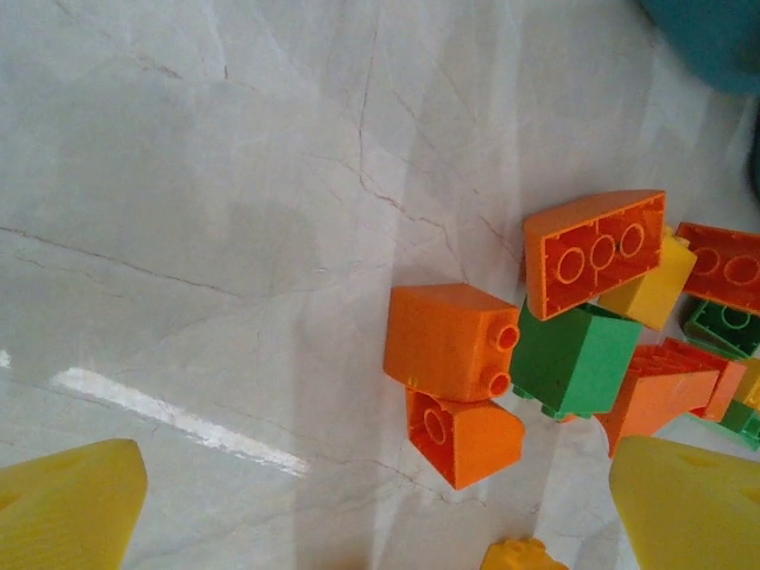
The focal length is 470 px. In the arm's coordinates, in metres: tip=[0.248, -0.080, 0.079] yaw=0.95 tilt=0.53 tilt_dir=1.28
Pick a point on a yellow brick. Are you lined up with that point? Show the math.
Yellow brick: pixel (645, 299)
Where the gripper would land: (277, 349)
Error right in the picture ≈ 0.157 m
Error up in the picture ≈ -0.003 m
Picture right, in the arm's axes = (cos(yaw), sin(yaw)) = (cos(0.95), sin(0.95)) = (0.582, 0.813)
Picture up, in the arm's axes = (-sin(yaw), cos(yaw)) = (-0.813, 0.582)
Move = error right × picture right + error up × picture up = 0.157 × (0.582, 0.813) + (-0.003) × (-0.813, 0.582) = (0.094, 0.126) m
Target = tip + move = (0.248, -0.080) + (0.094, 0.126) = (0.342, 0.046) m
Length of the move = √(0.094² + 0.126²) = 0.157 m
Lined up (within 0.02 m)? 0.157 ≥ 0.02, so no
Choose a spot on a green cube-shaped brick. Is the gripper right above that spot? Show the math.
Green cube-shaped brick: pixel (571, 359)
Where the gripper would land: (277, 349)
Error right in the picture ≈ 0.097 m
Error up in the picture ≈ -0.013 m
Picture right, in the arm's axes = (cos(yaw), sin(yaw)) = (cos(0.95), sin(0.95)) = (0.582, 0.813)
Picture up, in the arm's axes = (-sin(yaw), cos(yaw)) = (-0.813, 0.582)
Move = error right × picture right + error up × picture up = 0.097 × (0.582, 0.813) + (-0.013) × (-0.813, 0.582) = (0.067, 0.071) m
Target = tip + move = (0.248, -0.080) + (0.067, 0.071) = (0.315, -0.009) m
Length of the move = √(0.067² + 0.071²) = 0.098 m
Lined up (within 0.02 m)? 0.098 ≥ 0.02, so no
